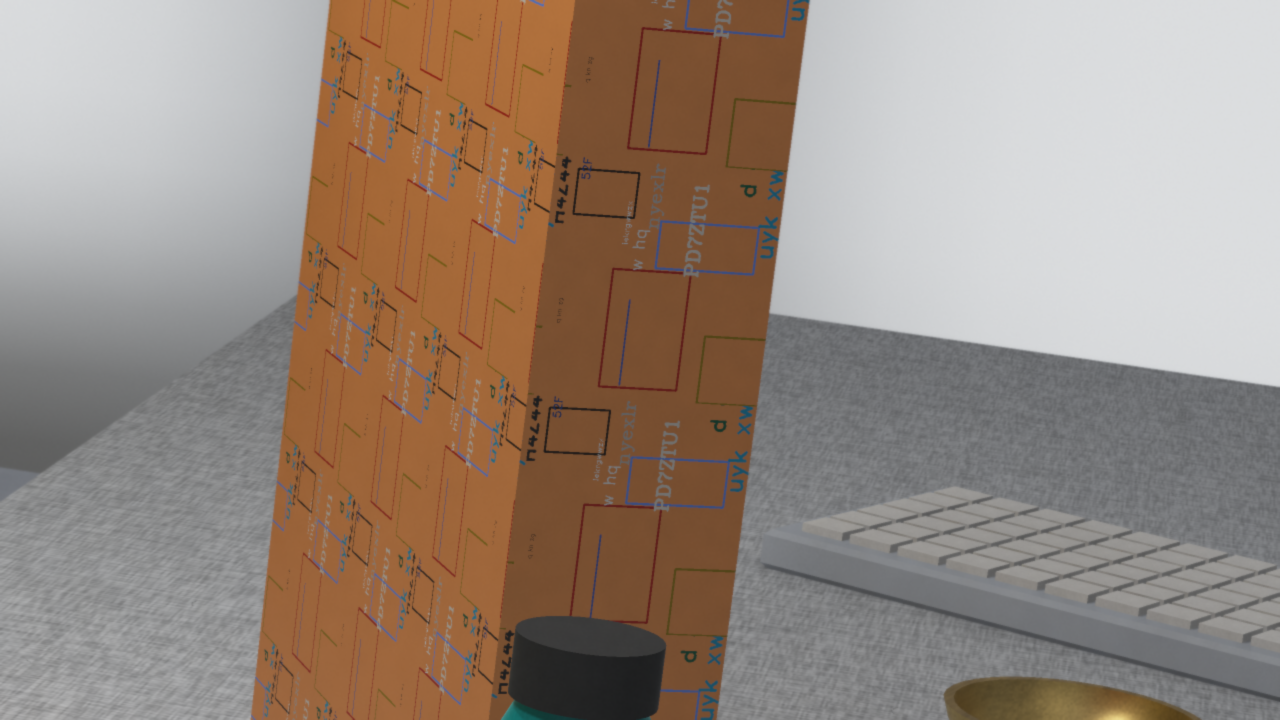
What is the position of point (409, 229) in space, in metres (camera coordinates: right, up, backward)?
(-0.056, 0.032, -1.072)

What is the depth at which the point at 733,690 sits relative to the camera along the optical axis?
4.459 feet

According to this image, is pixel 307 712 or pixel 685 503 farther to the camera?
pixel 307 712

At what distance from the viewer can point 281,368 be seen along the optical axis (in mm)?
1775

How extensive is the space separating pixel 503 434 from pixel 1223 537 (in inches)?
28.60

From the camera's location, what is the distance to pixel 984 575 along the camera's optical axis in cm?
149.3

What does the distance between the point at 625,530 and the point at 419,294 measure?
0.10 metres

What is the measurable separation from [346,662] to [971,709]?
0.886 ft

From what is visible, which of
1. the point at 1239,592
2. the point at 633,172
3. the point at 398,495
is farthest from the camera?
the point at 1239,592

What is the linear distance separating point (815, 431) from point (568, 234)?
31.98 inches

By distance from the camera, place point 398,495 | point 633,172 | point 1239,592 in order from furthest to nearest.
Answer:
1. point 1239,592
2. point 398,495
3. point 633,172

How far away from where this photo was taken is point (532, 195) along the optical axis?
3.233 feet

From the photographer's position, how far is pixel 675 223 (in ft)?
3.23

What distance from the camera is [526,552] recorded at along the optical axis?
0.99 meters

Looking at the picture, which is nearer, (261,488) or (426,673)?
(426,673)

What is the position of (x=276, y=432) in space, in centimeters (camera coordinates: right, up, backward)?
(-13.6, -2.7, -165.2)

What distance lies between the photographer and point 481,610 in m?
1.00

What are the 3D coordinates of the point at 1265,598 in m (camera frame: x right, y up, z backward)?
(0.213, -0.081, -1.503)

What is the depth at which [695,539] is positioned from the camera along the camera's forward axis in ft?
3.29

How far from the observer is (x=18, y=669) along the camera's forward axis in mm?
1282

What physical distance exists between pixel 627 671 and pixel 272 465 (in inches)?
29.38

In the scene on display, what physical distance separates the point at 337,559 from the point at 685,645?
0.458 ft

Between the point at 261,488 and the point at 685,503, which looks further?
the point at 261,488
